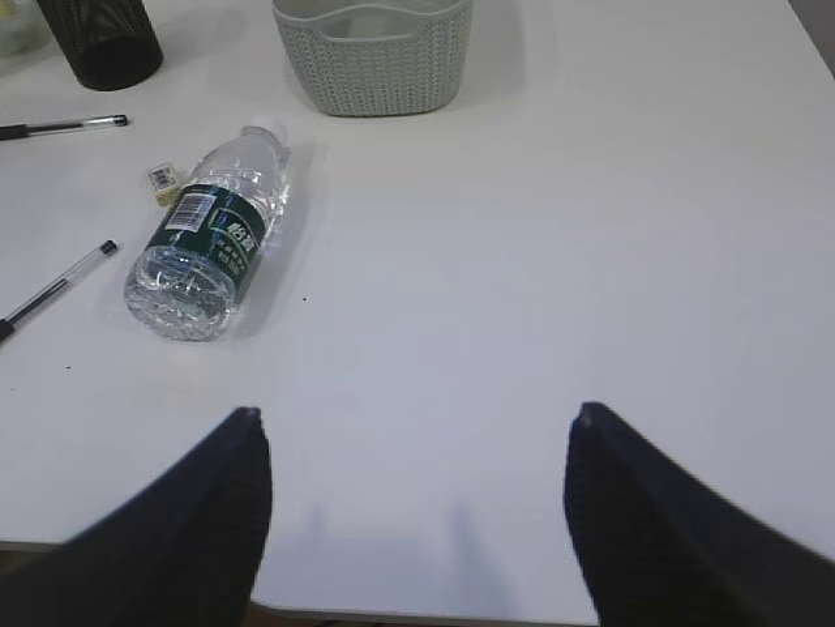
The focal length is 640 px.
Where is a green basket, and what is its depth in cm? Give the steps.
Position in the image: (371, 52)
Edge pixels: (287, 58), (465, 58)
Size in pixels = 465 − 287 = 178 px
Physical size ≈ 13.8 cm
Depth = focal length × physical size / size in pixels = 640 × 13.8 / 178 = 49.6 cm
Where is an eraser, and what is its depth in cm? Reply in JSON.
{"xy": [162, 178], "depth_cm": 48.4}
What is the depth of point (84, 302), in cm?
42.9
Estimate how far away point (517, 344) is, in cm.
38.6
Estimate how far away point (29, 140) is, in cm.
54.4
